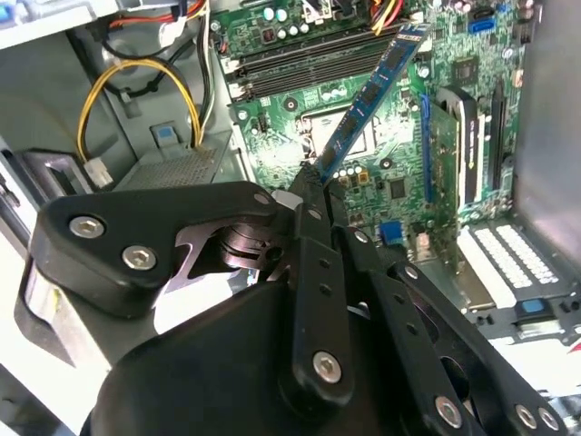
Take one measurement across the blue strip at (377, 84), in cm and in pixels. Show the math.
Real size ~ 7.3 cm
Endpoints: (320, 171), (418, 24)
Size in the image = sqrt((418 - 320)**2 + (171 - 24)**2) = 177 px
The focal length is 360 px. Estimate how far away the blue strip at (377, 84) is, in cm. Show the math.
Distance from the camera = focal length * real size / size in the image = 360 * 7.3 / 177 = 14.8 cm
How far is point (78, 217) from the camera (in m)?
0.07
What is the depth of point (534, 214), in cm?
33.1
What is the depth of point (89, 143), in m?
0.27
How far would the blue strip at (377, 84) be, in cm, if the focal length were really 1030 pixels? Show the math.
Distance from the camera = focal length * real size / size in the image = 1030 * 7.3 / 177 = 42.5 cm
